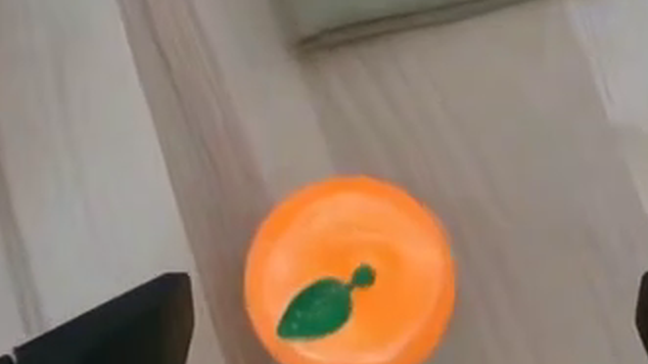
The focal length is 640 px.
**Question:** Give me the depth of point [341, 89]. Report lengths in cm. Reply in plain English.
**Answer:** Depth: 19.8 cm.

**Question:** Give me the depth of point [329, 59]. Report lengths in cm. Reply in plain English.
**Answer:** Depth: 19.9 cm.

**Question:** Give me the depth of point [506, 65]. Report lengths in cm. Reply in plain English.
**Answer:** Depth: 20.9 cm.

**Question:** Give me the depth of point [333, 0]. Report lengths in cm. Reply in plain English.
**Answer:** Depth: 19.5 cm.

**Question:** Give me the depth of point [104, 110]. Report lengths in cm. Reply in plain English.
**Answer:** Depth: 18.8 cm.

